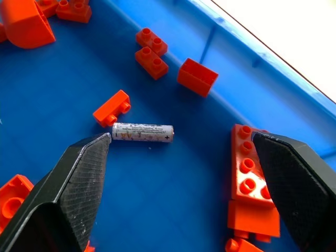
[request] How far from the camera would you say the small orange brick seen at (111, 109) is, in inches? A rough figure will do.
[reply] 6 inches
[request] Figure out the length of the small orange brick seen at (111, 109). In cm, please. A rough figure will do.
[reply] 3 centimeters
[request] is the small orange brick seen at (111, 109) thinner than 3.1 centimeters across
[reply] yes
